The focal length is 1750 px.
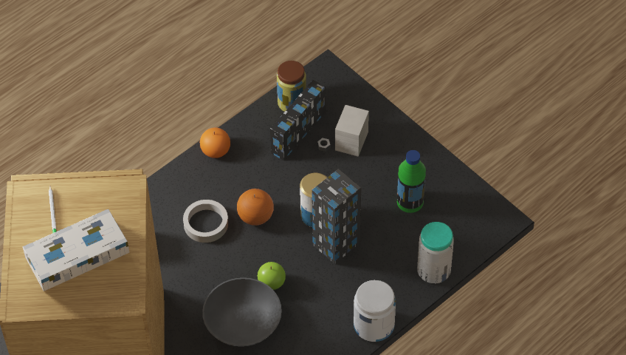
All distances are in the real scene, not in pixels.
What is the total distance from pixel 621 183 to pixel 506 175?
1.078 feet

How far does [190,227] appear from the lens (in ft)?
12.480

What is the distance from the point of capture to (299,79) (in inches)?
154.27

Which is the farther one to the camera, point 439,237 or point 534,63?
point 534,63

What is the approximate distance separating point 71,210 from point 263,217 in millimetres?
576

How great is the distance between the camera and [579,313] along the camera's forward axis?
476.4 cm

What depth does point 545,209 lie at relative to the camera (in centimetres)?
496.4

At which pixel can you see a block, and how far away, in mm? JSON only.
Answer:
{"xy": [351, 130], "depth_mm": 3884}

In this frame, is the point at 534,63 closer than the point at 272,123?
No

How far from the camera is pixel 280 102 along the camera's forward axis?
3.994m

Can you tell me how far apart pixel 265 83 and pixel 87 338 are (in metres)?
2.083

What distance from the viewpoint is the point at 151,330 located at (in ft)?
10.931

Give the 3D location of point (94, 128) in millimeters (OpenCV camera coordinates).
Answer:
(-643, -144, 5147)

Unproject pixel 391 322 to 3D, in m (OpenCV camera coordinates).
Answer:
(0.163, 0.300, 3.627)

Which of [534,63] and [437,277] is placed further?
[534,63]

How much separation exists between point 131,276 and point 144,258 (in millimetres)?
45

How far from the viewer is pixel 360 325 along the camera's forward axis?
3623 millimetres

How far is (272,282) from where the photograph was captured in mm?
3698
